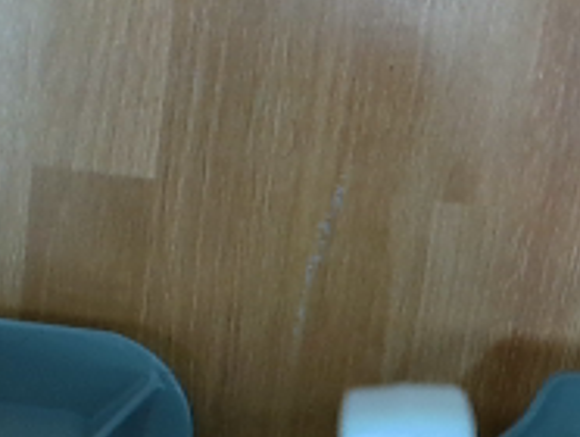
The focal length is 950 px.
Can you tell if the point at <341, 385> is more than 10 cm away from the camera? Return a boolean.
True
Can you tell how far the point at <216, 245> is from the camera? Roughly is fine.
22 cm
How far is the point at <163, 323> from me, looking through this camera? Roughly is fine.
22 cm
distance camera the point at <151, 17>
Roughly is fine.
21 cm
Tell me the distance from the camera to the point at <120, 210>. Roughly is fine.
22 cm
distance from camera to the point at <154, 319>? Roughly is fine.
22 cm
